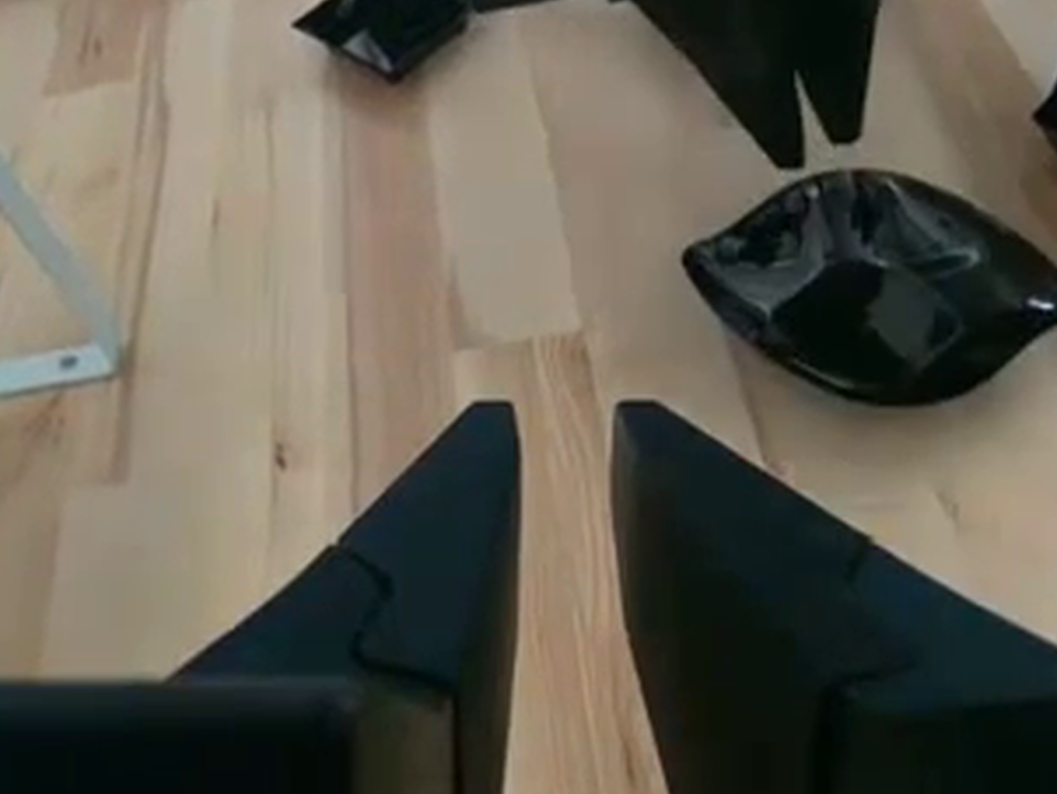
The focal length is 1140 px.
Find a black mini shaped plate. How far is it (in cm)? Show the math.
Location: (883, 288)
Endpoints: (810, 180), (961, 395)
Size in pixels = √((961 - 810)² + (395 - 180)²) = 263 px
Real size ≈ 7.9 cm
Distance = focal length × real size / size in pixels = 1140 × 7.9 / 263 = 34.2 cm
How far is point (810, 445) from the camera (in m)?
0.33
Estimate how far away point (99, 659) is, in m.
0.33
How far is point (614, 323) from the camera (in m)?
0.37
